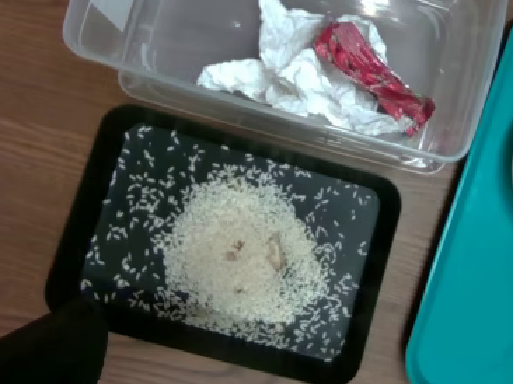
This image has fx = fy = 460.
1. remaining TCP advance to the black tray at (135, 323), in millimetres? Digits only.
231
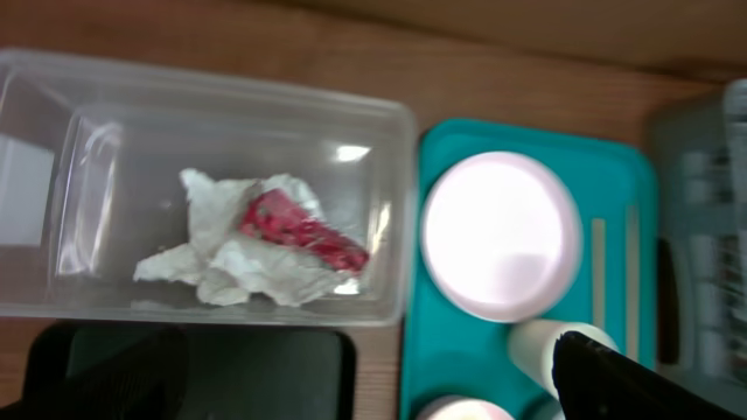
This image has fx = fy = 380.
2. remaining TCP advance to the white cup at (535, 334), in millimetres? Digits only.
215
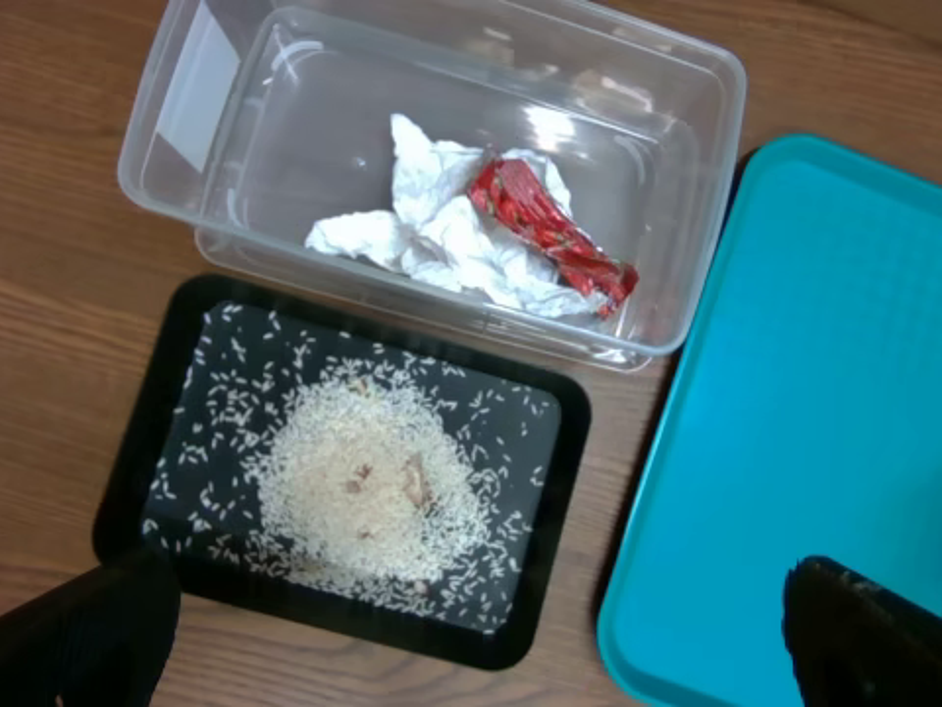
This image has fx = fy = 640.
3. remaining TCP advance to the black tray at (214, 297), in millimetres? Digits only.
325
